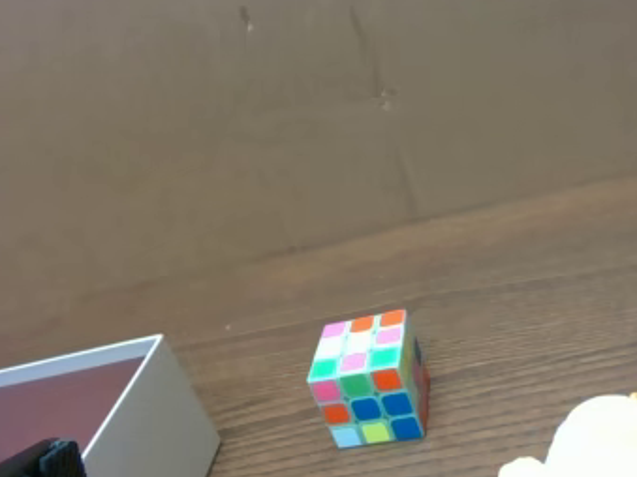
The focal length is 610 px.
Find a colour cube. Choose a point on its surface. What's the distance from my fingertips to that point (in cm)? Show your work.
Where the fingertips would meet: at (363, 474), depth: about 9.5 cm
Colour cube: at (367, 378), depth: about 34.2 cm
Forward = object depth - fingertip depth = 34.2 - 9.5 = 24.7 cm
Right of the fingertips: about 0.2 cm
Down from the fingertips: about 3.7 cm
Distance = sqrt(forward^2 + right^2 + down^2) = sqrt(24.7^2 + 0.2^2 + 3.7^2) = 25.0 cm
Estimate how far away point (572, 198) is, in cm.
57.3
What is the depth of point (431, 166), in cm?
60.2
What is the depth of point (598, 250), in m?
0.479
